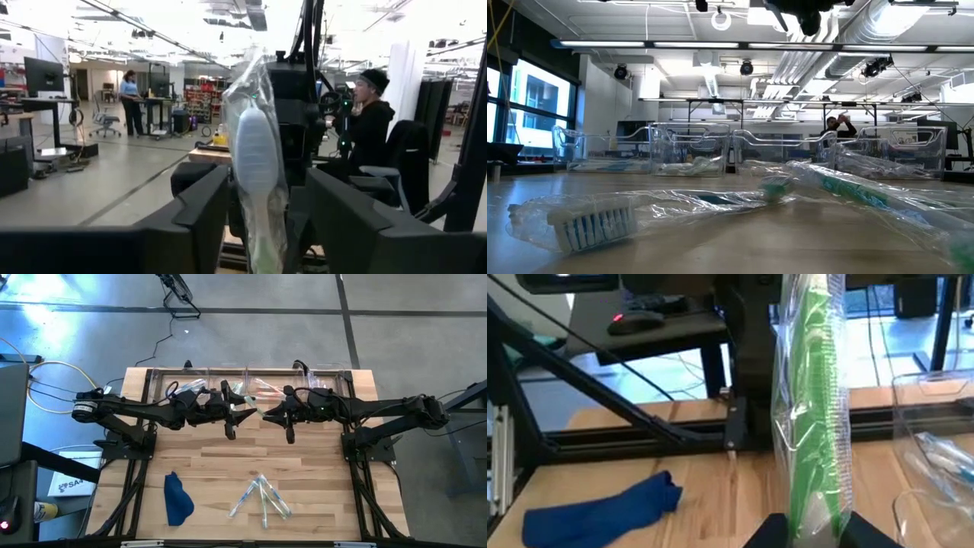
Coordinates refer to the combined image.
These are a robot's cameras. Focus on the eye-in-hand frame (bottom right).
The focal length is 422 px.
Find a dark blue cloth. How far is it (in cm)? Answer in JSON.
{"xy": [600, 520], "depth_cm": 52.2}
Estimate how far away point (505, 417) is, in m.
0.596
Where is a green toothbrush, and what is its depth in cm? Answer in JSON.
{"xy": [810, 404], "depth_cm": 8.9}
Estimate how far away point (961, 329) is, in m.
3.420
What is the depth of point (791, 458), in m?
0.092
